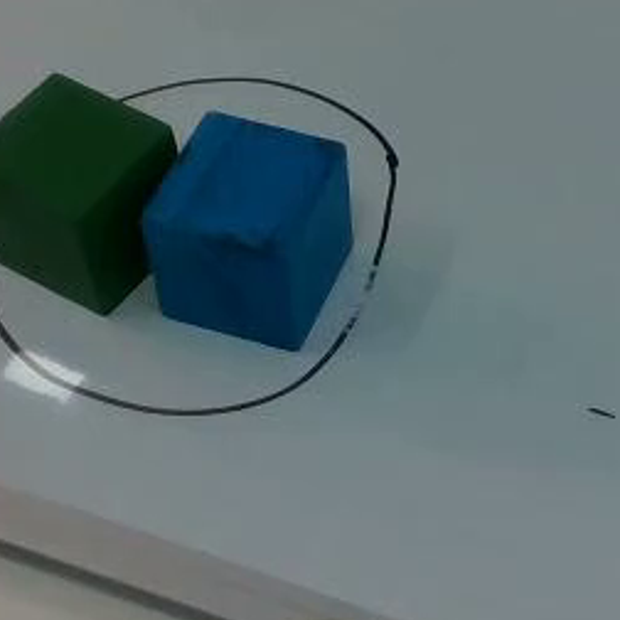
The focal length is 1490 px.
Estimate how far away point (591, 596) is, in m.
0.426
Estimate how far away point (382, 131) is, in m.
0.552
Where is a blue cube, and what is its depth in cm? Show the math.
Location: (249, 215)
Endpoints: (219, 331), (274, 127)
Span in pixels = sqrt((274 - 219)^2 + (331 - 127)^2) = 211 px
Physical span ≈ 6.8 cm
Distance from the camera = focal length * physical span / span in pixels = 1490 * 6.8 / 211 = 48.0 cm
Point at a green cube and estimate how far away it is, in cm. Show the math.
Location: (70, 166)
Endpoints: (25, 273), (107, 97)
Span in pixels = sqrt((107 - 25)^2 + (273 - 97)^2) = 194 px
Physical span ≈ 6.4 cm
Distance from the camera = focal length * physical span / span in pixels = 1490 * 6.4 / 194 = 49.2 cm
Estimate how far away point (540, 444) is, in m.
0.460
